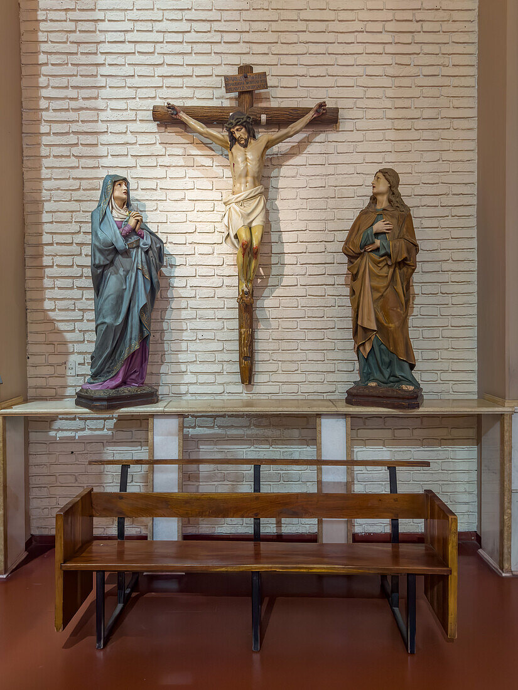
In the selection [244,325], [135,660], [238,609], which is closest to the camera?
[135,660]

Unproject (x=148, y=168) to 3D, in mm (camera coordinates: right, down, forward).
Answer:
(-720, -1152, 3574)

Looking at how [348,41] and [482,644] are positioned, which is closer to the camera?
[482,644]

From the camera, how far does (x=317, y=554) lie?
2.49m

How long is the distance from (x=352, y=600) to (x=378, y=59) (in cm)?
327

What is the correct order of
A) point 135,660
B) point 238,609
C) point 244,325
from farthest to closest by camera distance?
point 244,325, point 238,609, point 135,660

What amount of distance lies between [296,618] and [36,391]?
84.8 inches

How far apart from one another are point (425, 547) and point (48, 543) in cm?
241

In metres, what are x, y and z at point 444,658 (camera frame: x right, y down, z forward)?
(0.79, 1.34, 2.34)

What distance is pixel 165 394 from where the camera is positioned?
3.62 metres

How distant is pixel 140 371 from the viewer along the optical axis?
10.9ft

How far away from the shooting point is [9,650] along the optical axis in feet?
7.92

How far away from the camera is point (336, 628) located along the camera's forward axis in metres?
2.58

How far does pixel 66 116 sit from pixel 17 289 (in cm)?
117

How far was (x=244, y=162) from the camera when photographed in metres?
3.34

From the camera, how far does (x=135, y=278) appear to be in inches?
126

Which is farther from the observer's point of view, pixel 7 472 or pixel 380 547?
pixel 7 472

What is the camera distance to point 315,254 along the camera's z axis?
3.60 m

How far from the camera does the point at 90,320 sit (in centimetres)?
359

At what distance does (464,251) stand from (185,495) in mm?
2352

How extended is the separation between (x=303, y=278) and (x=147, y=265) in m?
1.02

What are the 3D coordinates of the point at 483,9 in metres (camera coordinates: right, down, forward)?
(1.40, -2.10, 3.43)
